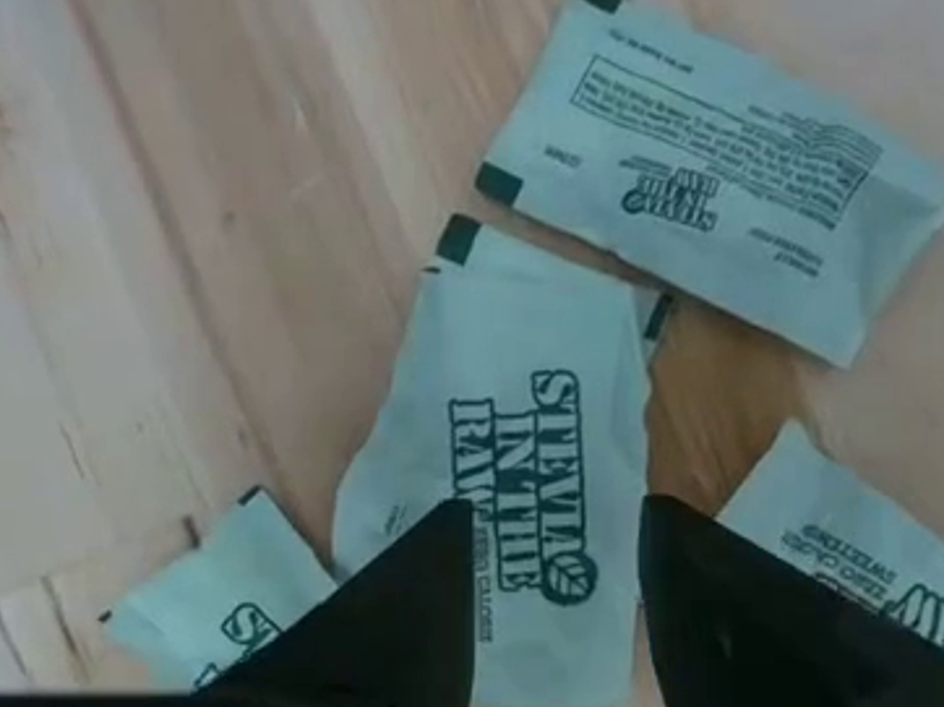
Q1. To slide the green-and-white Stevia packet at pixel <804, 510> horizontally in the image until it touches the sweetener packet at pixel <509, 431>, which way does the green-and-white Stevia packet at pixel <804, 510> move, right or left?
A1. left

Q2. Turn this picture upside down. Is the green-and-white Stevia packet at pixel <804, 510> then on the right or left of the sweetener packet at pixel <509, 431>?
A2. left

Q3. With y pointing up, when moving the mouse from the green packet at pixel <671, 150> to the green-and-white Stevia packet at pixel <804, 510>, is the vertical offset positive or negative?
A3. negative

